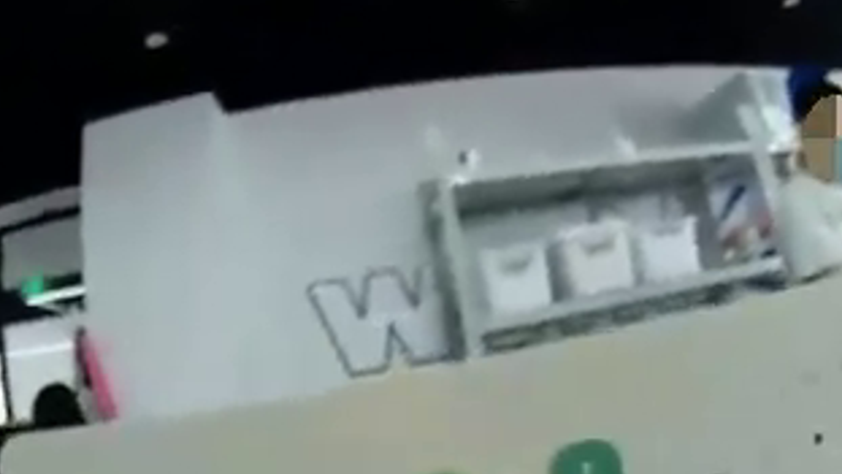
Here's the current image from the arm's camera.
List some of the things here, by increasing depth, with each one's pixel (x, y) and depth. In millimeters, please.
white storage bin: [515, 277]; 2142 mm
white storage bin: [591, 258]; 2180 mm
white storage bin: [667, 250]; 2301 mm
grey metal shelf: [659, 296]; 2421 mm
grey metal shelf: [648, 169]; 2548 mm

